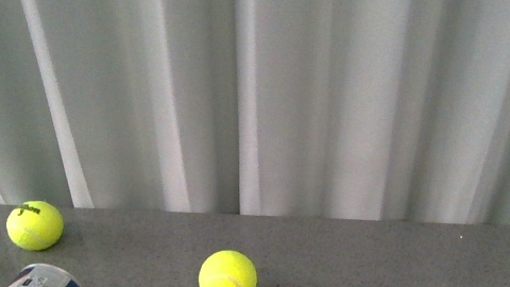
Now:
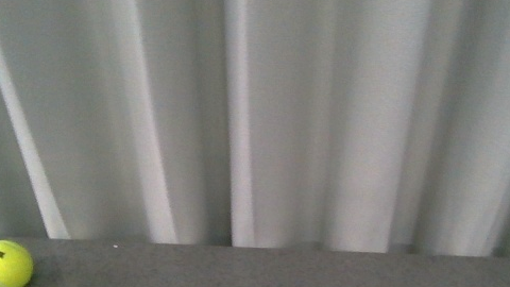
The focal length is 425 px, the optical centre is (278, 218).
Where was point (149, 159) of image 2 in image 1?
[166, 132]
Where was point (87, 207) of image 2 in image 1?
[110, 179]
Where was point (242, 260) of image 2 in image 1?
[249, 225]
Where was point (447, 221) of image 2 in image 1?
[435, 192]
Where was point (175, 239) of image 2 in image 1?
[189, 208]
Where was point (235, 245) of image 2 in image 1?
[242, 213]
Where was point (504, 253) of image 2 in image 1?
[489, 222]
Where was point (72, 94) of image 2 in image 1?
[101, 73]
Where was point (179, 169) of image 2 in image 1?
[193, 141]
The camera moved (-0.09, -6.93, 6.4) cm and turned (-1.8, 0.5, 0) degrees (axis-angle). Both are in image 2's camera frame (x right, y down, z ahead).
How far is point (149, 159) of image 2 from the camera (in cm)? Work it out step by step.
In image 1: (166, 132)
Lens distortion: small
With the camera's turn undone = (166, 132) rotated by (1.8, -0.5, 0) degrees = (161, 118)
Disparity in y = 118 - 159 = -41 px
Pixels from centre = 118 - 218 = -100 px
Depth = (focal length × move down - pixels from centre × move ahead) / disparity = (425 × (-6.93) - (-100) × 6.4) / (-41) = (-2945.25 - (-640)) / (-41) = -2305.25 / (-41) = 56.2 cm
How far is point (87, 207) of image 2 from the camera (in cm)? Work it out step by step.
In image 1: (110, 179)
Lens distortion: small
With the camera's turn undone = (110, 179) rotated by (1.8, -0.5, 0) degrees = (105, 165)
Disparity in y = 165 - 207 = -42 px
Pixels from centre = 165 - 218 = -53 px
Depth = (focal length × move down - pixels from centre × move ahead) / disparity = (425 × (-6.93) - (-53) × 6.4) / (-42) = (-2945.25 - (-339.2)) / (-42) = -2606.05 / (-42) = 62.0 cm
